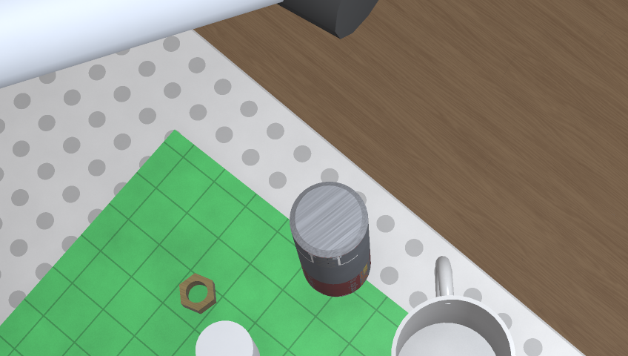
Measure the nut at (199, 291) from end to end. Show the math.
Real size ≈ 2.9 cm
Edges: (182, 305), (213, 282)
Size in pixels = √((213 − 182)² + (305 − 282)²) = 39 px
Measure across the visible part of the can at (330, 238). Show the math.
Real size ≈ 5.1 cm
Edges: (294, 241), (369, 236)
Size in pixels = √((369 − 294)² + (241 − 236)²) = 75 px
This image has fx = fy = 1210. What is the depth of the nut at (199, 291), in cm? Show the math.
Distance from the camera = focal length × real size ÷ size in pixels = 1210 × 2.9 ÷ 39 = 90.0 cm
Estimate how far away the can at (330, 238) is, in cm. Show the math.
Distance from the camera = focal length × real size ÷ size in pixels = 1210 × 5.1 ÷ 75 = 82.3 cm
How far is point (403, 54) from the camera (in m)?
1.830
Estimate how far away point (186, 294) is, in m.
0.924
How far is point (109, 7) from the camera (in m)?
0.636
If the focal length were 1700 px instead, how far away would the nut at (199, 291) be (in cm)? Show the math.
Distance from the camera = focal length × real size ÷ size in pixels = 1700 × 2.9 ÷ 39 = 126.4 cm
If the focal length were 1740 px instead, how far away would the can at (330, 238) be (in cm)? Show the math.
Distance from the camera = focal length × real size ÷ size in pixels = 1740 × 5.1 ÷ 75 = 118.3 cm
